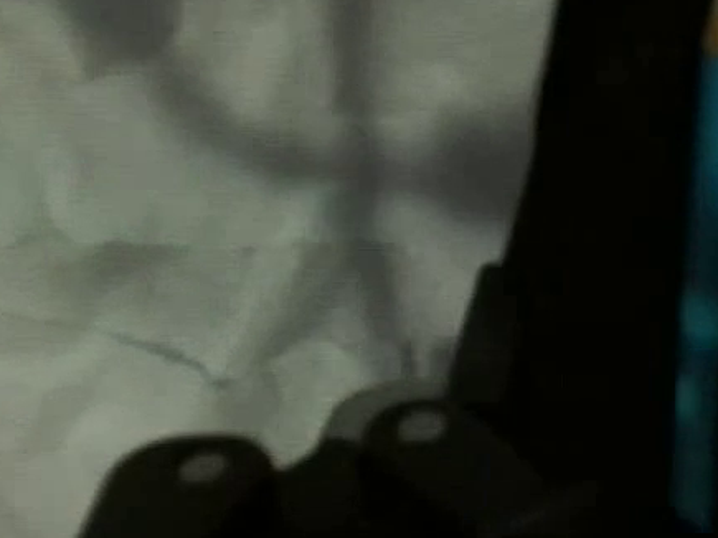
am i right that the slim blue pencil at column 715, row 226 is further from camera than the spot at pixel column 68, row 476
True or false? false
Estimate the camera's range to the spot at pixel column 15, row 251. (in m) 0.18 meters
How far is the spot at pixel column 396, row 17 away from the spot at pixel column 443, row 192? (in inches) 1 inch
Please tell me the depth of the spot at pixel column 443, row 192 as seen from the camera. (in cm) 17 centimeters
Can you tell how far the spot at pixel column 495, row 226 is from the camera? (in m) 0.18 meters
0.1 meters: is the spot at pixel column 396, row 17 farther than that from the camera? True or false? true
